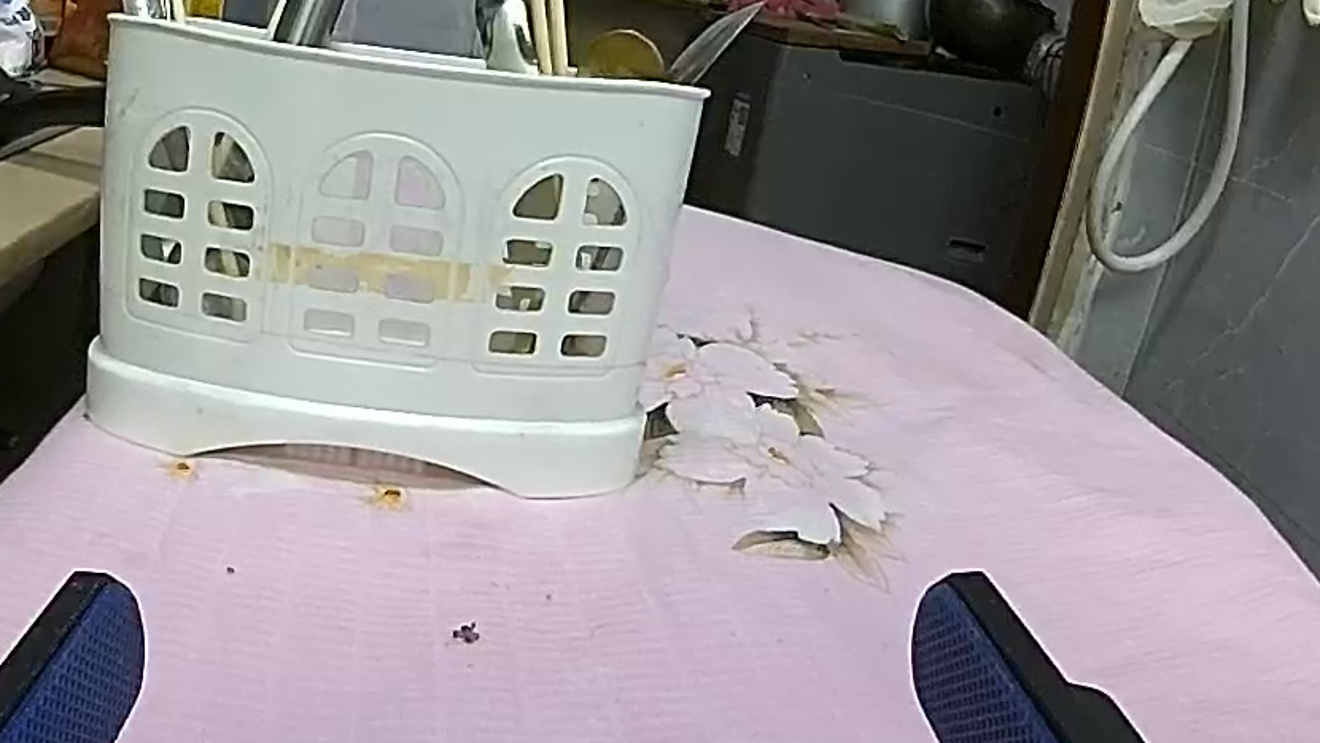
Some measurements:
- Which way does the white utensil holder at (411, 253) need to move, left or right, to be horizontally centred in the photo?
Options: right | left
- right
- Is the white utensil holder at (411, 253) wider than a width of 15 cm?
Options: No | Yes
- No
